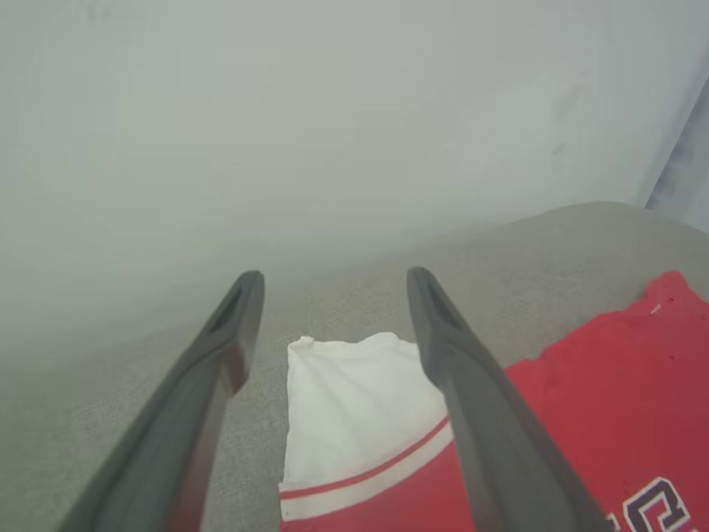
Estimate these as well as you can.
> is the spot at pixel (634, 479) behind the spot at pixel (177, 96) depth-wise
No
> Between the spot at pixel (195, 118) and the spot at pixel (124, 34), which is at greater depth?
The spot at pixel (195, 118)
> In terms of distance from the camera, by what margin does the spot at pixel (201, 166) exceed the spot at pixel (38, 447)?
7.4 inches
> Checking: how far is the spot at pixel (181, 315) from my camera right now?
20.6 inches
